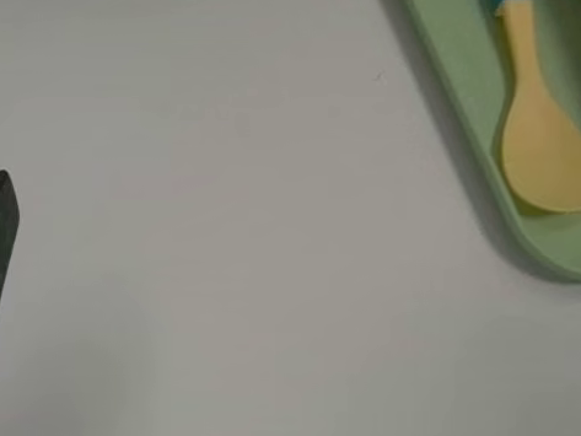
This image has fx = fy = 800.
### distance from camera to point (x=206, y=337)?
roughly 30.0 centimetres

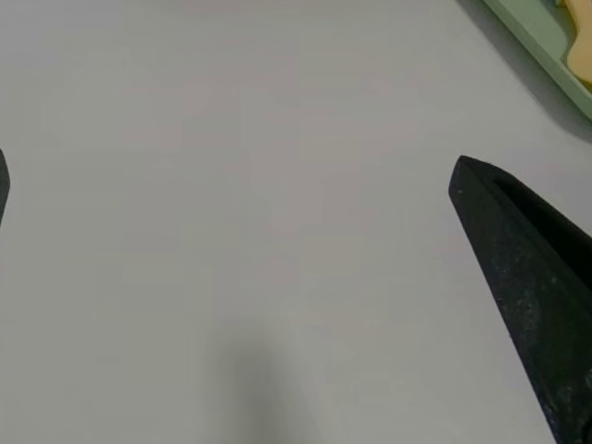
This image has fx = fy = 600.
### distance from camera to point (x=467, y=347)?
roughly 21.0 centimetres

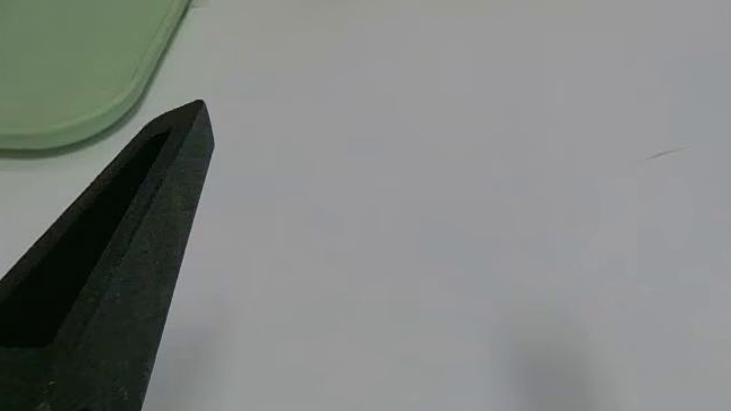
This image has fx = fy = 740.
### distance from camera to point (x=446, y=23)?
roughly 32.8 centimetres

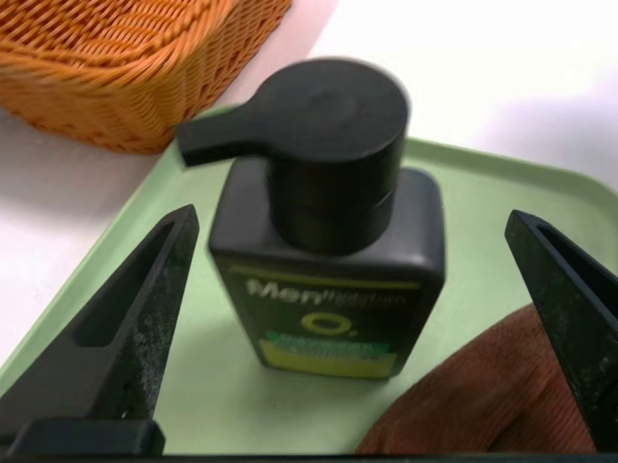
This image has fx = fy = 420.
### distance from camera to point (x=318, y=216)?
roughly 9.2 centimetres

